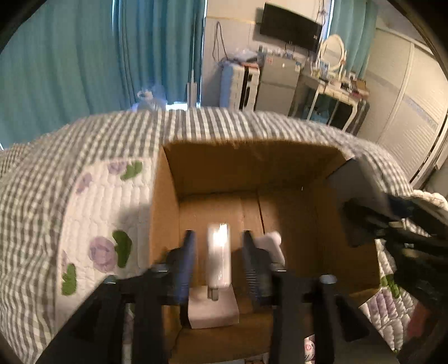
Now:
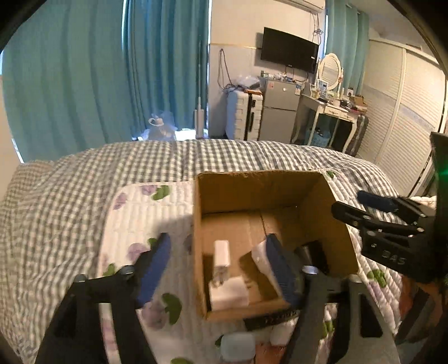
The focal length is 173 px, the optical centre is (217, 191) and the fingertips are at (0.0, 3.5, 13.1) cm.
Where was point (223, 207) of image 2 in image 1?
[207, 188]
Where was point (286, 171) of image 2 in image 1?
[290, 142]
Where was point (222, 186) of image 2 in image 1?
[203, 159]
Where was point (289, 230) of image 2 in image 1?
[292, 218]
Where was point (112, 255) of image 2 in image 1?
[71, 253]
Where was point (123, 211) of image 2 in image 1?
[86, 195]
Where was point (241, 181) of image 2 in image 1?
[229, 153]
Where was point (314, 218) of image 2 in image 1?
[324, 205]
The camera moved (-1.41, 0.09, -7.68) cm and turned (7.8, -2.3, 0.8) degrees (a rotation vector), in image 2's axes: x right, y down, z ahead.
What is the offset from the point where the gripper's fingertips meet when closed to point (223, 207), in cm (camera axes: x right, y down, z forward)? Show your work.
Match in image 1: (207, 188)
Lens distortion: small
With the camera's turn undone = (207, 188) rotated by (-7.8, 2.3, -0.8) degrees = (214, 212)
Shift in x = 214 - 223 = -9 px, too small to triangulate
Estimated depth ≈ 31.1 cm
Right of the camera = (x - centre x) · depth / focal length = (223 - 217) · 31.1 / 173 = 1.1 cm
Down from the camera = (y - centre y) · depth / focal length = (207 - 191) · 31.1 / 173 = 2.9 cm
Offset = (right, down, depth) - fingertips = (1.1, 2.9, 31.1) - (0.0, 3.5, 13.1) = (1.1, -0.6, 18.0) cm
If I closed now, would that point be between the fingertips? no
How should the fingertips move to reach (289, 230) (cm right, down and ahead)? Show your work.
Match in image 1: (292, 218)
Lens distortion: too large to triangulate
Estimated depth ≈ 31.1 cm
Right of the camera ≈ 14.1 cm
Down from the camera ≈ 7.5 cm
Offset = (right, down, depth) - fingertips = (14.1, 7.5, 31.1) - (0.0, 3.5, 13.1) = (14.1, 4.0, 18.0) cm
If I closed now, would that point be between the fingertips? no
